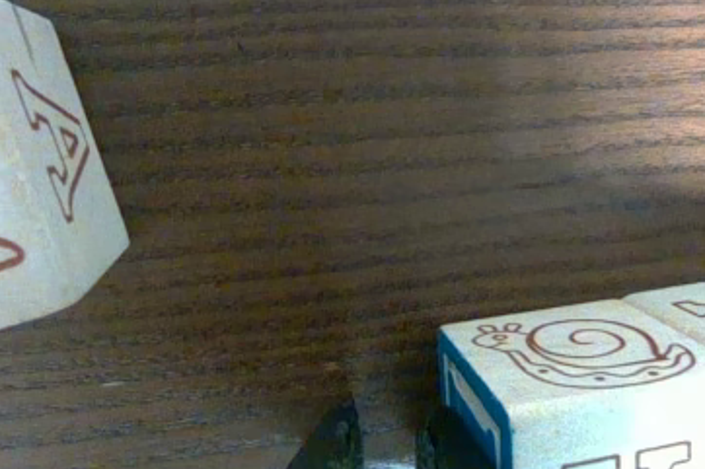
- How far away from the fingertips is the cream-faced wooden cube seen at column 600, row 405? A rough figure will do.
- Roughly 37 millimeters
